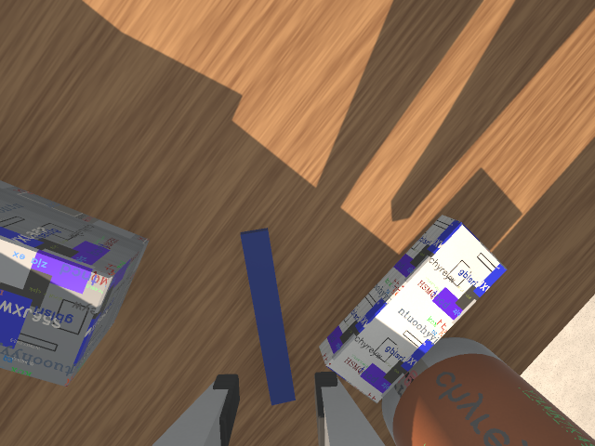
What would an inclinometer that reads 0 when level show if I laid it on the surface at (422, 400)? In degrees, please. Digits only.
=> 90
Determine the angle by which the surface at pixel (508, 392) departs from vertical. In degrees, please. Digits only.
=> 0
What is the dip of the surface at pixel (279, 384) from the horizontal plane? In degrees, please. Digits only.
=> 0
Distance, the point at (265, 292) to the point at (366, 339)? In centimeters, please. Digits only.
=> 5
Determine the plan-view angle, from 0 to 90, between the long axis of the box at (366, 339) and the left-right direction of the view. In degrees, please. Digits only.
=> 48
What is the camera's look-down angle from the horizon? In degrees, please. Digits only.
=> 75
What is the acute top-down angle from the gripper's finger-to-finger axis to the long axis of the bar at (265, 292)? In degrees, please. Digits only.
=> 84
